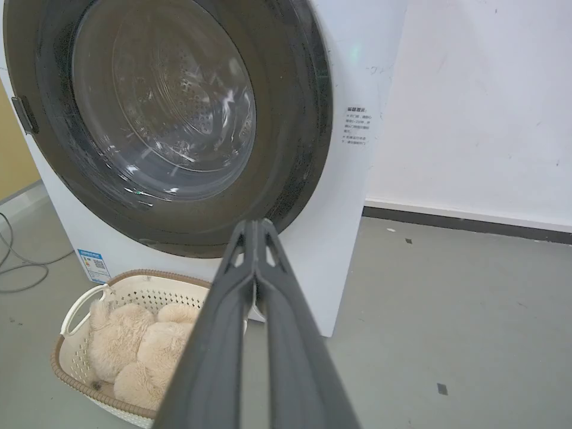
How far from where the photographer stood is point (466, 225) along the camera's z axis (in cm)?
99.0

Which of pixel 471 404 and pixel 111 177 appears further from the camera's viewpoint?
pixel 471 404

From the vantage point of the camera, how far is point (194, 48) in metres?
0.386

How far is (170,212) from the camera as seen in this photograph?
47.4 centimetres

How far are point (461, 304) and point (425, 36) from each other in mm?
656

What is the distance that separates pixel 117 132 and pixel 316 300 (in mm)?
477

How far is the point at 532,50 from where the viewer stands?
2.316 feet

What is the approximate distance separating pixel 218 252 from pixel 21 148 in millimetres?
999

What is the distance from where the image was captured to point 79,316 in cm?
64.2

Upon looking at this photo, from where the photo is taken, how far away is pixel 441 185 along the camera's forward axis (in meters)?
0.928

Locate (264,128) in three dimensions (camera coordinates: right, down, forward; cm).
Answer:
(-2.8, -11.0, 37.3)

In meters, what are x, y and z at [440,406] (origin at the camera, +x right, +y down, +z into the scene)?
(0.283, 0.354, 0.561)

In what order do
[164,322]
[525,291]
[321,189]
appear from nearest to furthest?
[321,189], [164,322], [525,291]

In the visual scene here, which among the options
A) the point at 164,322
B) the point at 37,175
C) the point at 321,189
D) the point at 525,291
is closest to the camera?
the point at 321,189

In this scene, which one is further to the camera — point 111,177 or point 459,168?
point 459,168

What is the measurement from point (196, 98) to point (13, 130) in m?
0.937

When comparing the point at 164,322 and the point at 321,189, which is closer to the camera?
the point at 321,189

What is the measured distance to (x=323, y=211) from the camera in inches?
17.80

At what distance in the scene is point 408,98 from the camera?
811mm

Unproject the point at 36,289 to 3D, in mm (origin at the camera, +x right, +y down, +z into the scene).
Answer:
(-671, 204, 699)

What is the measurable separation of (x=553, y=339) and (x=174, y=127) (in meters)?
0.915

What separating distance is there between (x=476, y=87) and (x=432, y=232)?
44.2 centimetres

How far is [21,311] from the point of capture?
0.638 m
